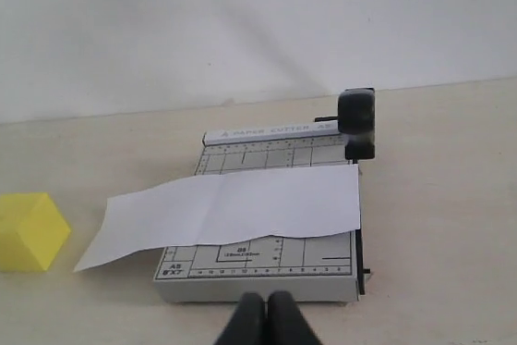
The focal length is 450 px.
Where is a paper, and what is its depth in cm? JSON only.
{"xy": [285, 203], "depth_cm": 44.2}
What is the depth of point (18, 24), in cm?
66.2
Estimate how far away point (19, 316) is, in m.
0.453
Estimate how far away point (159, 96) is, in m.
0.711
